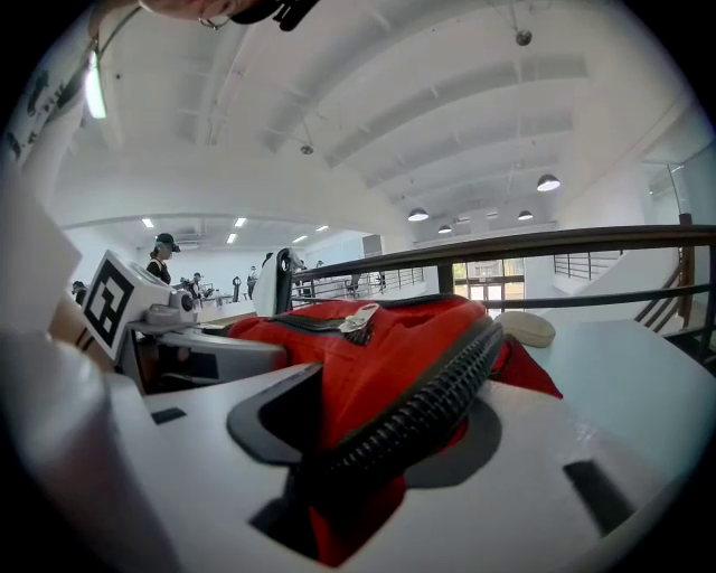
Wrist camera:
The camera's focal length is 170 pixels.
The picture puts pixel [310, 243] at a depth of 7.49m.
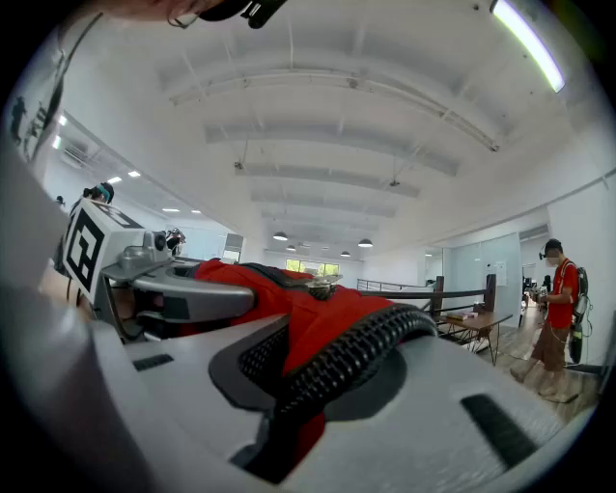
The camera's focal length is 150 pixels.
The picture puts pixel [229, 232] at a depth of 6.21m.
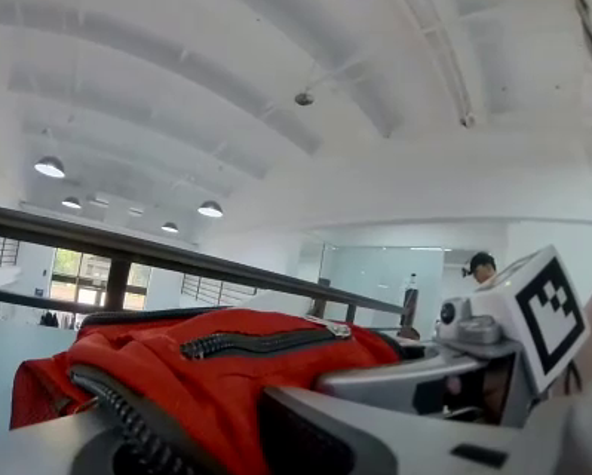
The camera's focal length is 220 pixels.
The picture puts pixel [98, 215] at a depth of 4.90m.
